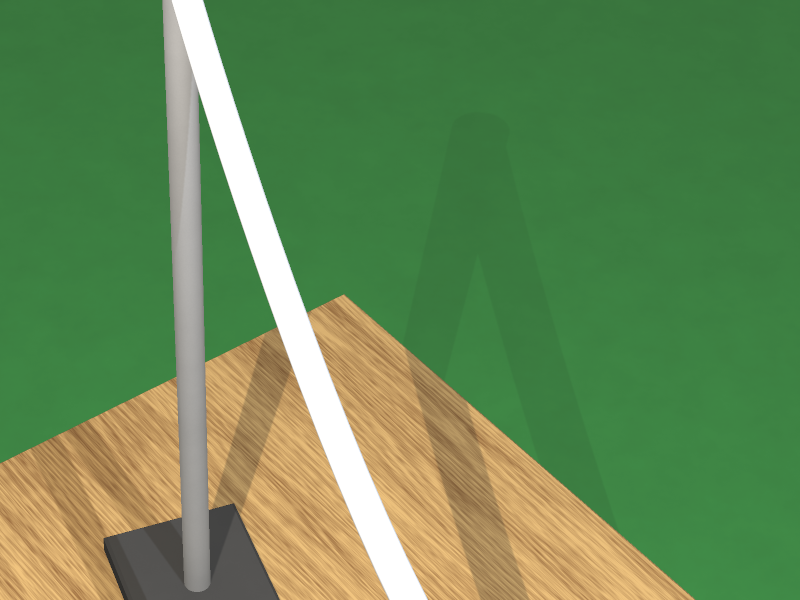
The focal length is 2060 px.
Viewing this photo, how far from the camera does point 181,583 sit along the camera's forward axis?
118.2cm

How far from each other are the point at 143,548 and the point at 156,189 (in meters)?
1.54

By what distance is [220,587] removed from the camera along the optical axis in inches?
46.48

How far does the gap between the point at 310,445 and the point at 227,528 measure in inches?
3.87

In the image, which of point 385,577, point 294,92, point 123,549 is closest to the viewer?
point 385,577

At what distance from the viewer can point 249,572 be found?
119.0 centimetres

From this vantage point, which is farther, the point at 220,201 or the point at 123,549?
the point at 220,201

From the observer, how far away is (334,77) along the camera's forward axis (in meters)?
2.91

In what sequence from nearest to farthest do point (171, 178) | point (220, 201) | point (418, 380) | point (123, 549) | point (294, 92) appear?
point (171, 178)
point (123, 549)
point (418, 380)
point (220, 201)
point (294, 92)

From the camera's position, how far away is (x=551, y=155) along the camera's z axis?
110.24 inches

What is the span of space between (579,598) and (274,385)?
0.25 metres

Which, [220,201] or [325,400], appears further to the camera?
[220,201]

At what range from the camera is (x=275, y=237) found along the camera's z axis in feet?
2.87

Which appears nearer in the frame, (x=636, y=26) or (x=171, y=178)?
(x=171, y=178)

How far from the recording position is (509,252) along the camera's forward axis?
8.668 ft

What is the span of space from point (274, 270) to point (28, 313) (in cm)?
169.5

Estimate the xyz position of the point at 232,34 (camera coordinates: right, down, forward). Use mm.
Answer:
(-242, -384, 2983)

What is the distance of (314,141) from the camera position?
2.80m

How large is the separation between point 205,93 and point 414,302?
5.487ft

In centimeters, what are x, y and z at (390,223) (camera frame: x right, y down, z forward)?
(-1.2, -9.9, 267.5)

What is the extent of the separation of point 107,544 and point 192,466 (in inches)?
4.83

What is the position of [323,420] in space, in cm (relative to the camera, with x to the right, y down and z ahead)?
(-3.1, 4.9, 84.0)

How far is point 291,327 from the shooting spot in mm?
858
